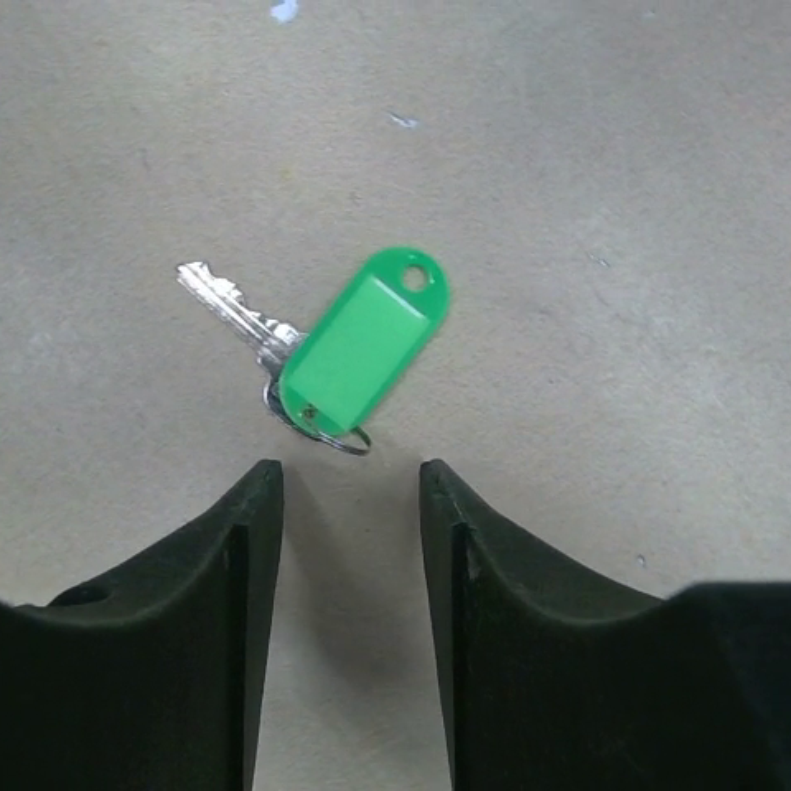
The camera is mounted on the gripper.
How much left-right adjustment before the fingers are lined up with the green key at [386, 313] in cm?
right 0.8cm

what depth is the green key at [386, 313] at
I need it in cm.
about 14.9cm

find the forward offset of the silver key at [269, 336] from the fingertips along the gripper's pointing direction
I need it in cm.
about 2.6cm

Sideways distance, fingertips to the silver key at [269, 336] in cm?
left 1.9cm

